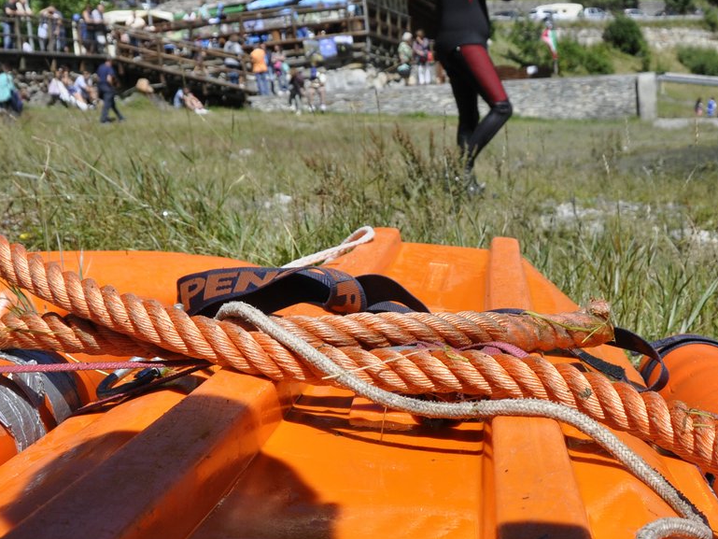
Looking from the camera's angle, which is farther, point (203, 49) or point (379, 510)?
point (203, 49)

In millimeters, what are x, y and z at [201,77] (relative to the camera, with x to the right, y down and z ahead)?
(-5118, -6303, 31912)

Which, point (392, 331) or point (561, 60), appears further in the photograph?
point (561, 60)

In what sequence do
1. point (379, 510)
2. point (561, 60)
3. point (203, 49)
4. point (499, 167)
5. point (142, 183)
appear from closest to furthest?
point (379, 510)
point (142, 183)
point (499, 167)
point (203, 49)
point (561, 60)

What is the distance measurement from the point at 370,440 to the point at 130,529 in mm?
606

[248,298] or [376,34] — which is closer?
[248,298]

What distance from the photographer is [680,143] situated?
792 inches

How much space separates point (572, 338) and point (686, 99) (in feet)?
121

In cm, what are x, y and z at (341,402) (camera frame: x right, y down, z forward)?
(-3, 26, 180)

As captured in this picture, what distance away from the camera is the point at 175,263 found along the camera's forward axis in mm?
2622

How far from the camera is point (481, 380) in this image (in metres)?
1.61

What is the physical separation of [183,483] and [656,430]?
797mm

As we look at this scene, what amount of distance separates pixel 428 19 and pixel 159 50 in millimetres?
19589

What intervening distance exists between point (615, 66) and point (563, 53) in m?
4.09

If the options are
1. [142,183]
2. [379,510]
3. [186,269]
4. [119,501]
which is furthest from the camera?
[142,183]

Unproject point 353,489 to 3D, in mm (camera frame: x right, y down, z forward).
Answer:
(-8, 350, 1447)

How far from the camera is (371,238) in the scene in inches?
113

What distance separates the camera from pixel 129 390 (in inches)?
72.8

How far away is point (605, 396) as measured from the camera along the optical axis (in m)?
1.58

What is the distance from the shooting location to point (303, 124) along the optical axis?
15.0 meters

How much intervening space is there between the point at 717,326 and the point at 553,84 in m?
28.2

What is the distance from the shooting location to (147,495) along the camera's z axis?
118 cm

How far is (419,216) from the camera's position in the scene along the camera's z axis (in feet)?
14.8
